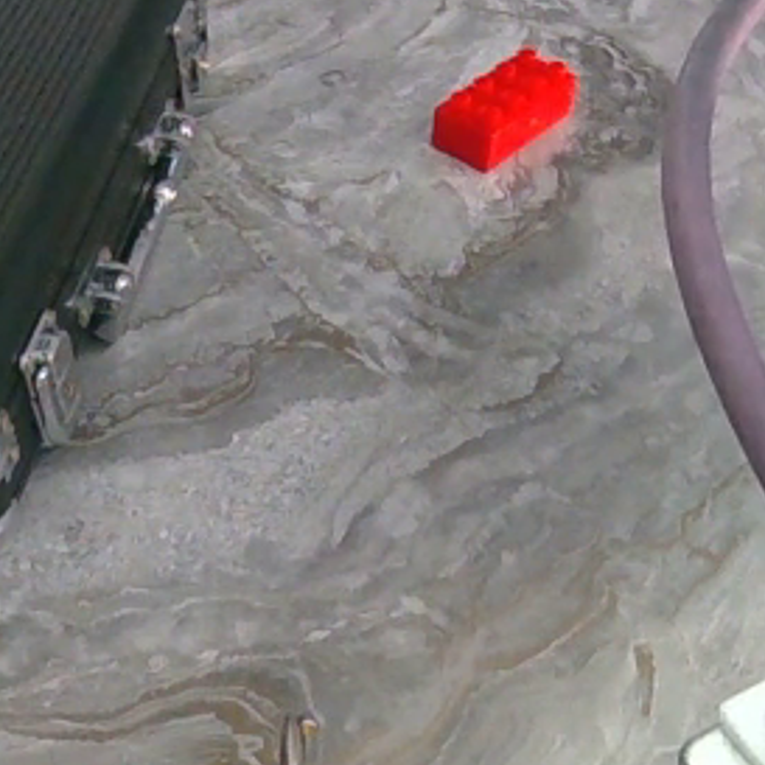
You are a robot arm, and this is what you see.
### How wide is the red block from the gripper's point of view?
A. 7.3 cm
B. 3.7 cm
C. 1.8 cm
B

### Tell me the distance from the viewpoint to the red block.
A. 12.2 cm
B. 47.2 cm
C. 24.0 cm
B

